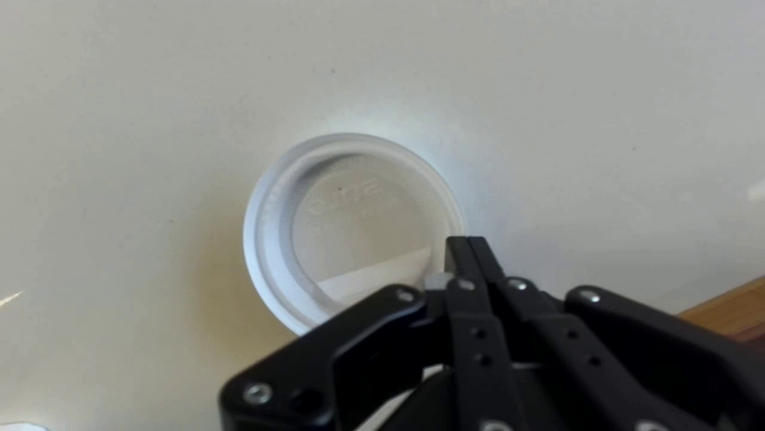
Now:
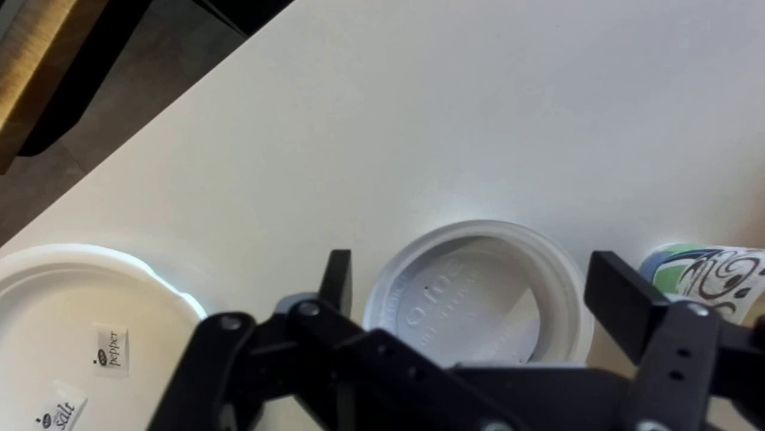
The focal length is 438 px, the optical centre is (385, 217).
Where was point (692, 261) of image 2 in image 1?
out of view
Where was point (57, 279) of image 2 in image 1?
out of view
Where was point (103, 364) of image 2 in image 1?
out of view
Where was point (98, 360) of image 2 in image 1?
out of view
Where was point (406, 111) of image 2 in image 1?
out of view
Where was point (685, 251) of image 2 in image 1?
out of view
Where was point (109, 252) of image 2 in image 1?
out of view
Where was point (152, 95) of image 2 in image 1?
out of view
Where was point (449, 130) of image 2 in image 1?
[10, 313]
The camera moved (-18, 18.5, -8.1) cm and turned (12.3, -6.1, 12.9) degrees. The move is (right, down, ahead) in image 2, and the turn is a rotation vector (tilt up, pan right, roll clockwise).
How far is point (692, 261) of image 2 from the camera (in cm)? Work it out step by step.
Match in image 1: out of view, so can't triangulate
Estimated depth ≈ 24.1 cm
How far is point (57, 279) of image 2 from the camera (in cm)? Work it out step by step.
Match in image 1: out of view, so can't triangulate
Estimated depth ≈ 30.6 cm
